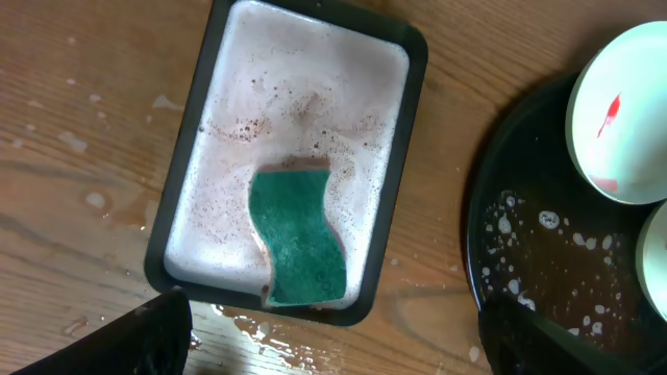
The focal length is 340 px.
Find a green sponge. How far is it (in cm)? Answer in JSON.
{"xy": [286, 203], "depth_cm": 28.6}
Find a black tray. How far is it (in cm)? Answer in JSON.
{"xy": [526, 171], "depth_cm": 35.2}
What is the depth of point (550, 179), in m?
0.358
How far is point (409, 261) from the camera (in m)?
0.334
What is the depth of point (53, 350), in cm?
27.7
